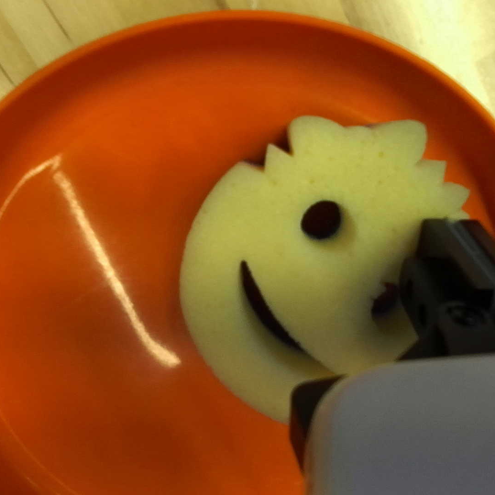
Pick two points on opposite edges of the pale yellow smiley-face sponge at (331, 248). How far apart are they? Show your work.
Actual size ≈ 9.9 cm
Edges: (194, 342), (445, 171)
Size in the image = √((445 - 194)² + (342 - 171)²) = 304 px
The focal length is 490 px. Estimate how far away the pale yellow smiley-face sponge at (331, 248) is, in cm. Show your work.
Depth = focal length × actual size / size in the image = 490 × 9.9 / 304 = 16.0 cm
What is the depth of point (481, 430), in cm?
6.7
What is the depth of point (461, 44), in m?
0.181
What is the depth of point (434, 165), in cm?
15.1
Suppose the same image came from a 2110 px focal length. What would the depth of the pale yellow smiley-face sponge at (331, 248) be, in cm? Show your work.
Depth = focal length × actual size / size in the image = 2110 × 9.9 / 304 = 68.7 cm
